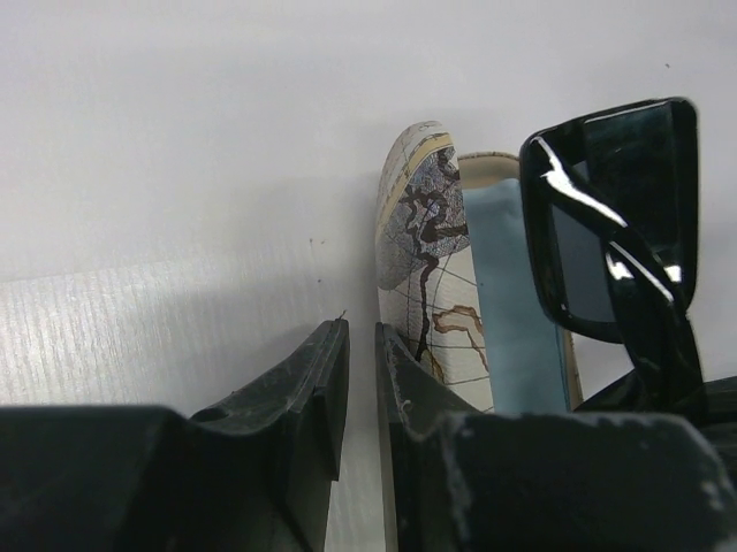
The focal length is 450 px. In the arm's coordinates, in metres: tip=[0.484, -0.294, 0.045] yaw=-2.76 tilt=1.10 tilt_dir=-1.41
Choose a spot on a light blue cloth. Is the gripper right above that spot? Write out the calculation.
Light blue cloth: at (525, 350)
Where the gripper would land: (359, 329)
Gap right in the picture ~ 0.055 m
Gap up in the picture ~ -0.007 m
Picture right, in the arm's axes = (cos(yaw), sin(yaw)) = (cos(-2.76), sin(-2.76)) = (-0.928, -0.372)
Picture up, in the arm's axes = (-sin(yaw), cos(yaw)) = (0.372, -0.928)
Move = gap right * picture right + gap up * picture up = 0.055 * (-0.928, -0.372) + (-0.007) * (0.372, -0.928) = (-0.054, -0.014) m
Goal = tip + move = (0.484, -0.294) + (-0.054, -0.014) = (0.430, -0.308) m
Distance to move = sqrt((-0.054)**2 + (-0.014)**2) = 0.056 m
Lined up (within 0.02 m)? 0.056 >= 0.02, so no
